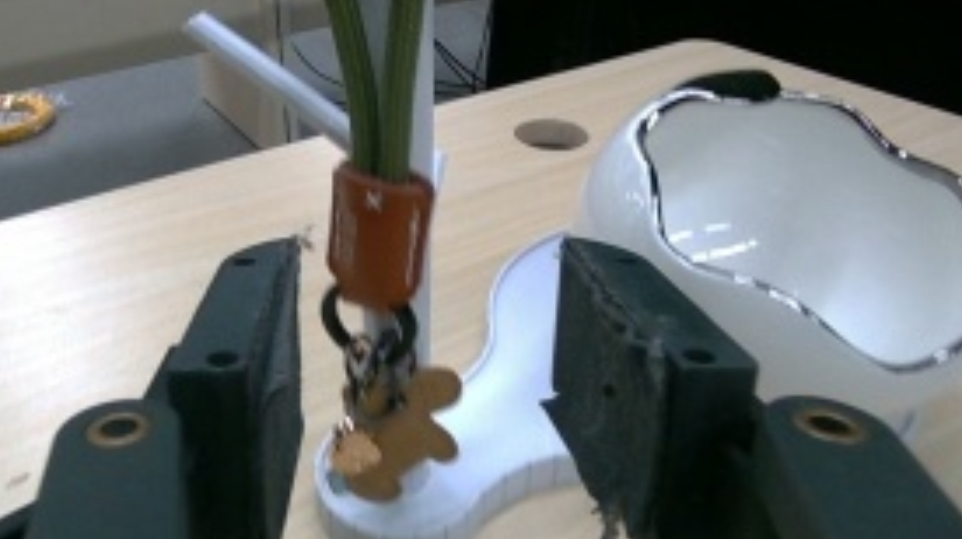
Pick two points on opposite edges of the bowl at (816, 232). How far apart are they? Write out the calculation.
Physical span ~ 12.1 cm
Edge pixels: (650, 104), (959, 373)
Span in the image = sqrt((959 - 650)**2 + (373 - 104)**2) = 410 px
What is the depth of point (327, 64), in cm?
202.6
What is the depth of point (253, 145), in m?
2.064
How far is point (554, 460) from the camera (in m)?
0.262
